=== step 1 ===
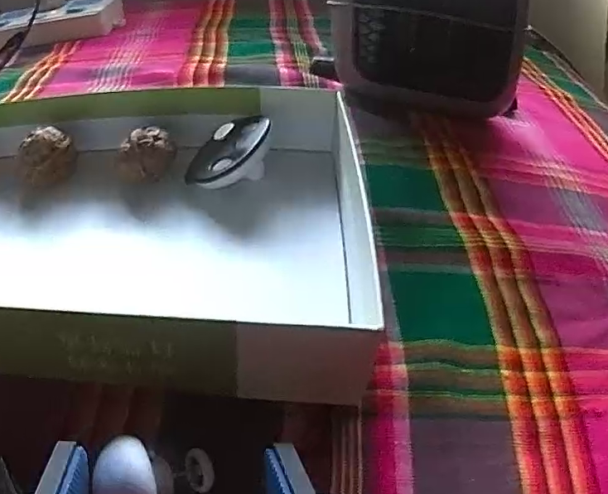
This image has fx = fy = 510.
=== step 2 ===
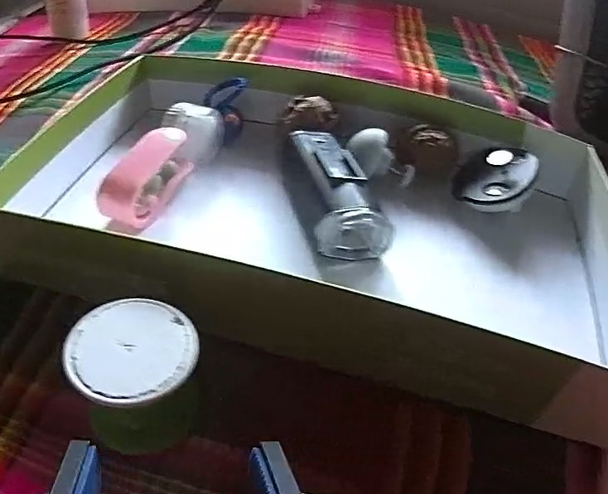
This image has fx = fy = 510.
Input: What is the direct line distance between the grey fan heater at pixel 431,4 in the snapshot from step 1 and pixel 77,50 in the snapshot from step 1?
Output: 29.0 centimetres
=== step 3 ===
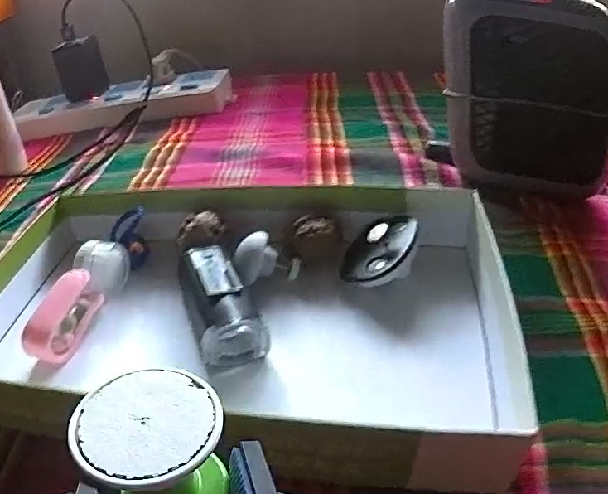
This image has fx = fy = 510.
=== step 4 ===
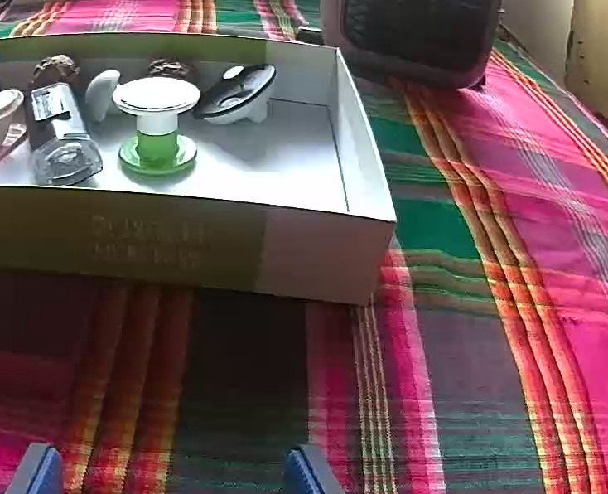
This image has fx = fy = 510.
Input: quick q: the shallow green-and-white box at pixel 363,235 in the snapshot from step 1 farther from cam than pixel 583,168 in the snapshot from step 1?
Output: no
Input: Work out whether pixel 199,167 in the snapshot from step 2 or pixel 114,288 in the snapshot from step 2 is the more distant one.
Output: pixel 199,167 in the snapshot from step 2
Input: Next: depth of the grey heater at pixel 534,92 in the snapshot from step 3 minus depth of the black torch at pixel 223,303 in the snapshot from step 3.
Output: 6.9 centimetres
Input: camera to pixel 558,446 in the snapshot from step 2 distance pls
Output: 14.4 centimetres
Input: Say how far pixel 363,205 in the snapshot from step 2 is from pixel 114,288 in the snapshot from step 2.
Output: 9.2 centimetres
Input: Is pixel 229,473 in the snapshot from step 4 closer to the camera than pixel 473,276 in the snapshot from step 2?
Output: yes
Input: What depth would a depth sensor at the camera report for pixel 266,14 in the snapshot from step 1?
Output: 46.4 centimetres
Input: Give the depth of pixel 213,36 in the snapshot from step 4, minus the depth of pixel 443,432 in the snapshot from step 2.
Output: 10.1 centimetres
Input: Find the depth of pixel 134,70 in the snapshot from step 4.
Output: 25.0 centimetres
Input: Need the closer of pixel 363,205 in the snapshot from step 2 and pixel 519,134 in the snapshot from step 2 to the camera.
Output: pixel 363,205 in the snapshot from step 2
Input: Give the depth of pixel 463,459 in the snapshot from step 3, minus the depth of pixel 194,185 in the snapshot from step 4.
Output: -5.4 centimetres
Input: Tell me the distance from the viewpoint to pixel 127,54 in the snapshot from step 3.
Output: 63.8 centimetres
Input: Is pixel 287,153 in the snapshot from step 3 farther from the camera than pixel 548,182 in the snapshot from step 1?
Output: yes
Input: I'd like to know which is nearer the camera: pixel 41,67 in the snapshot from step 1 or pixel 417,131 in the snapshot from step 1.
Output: pixel 417,131 in the snapshot from step 1
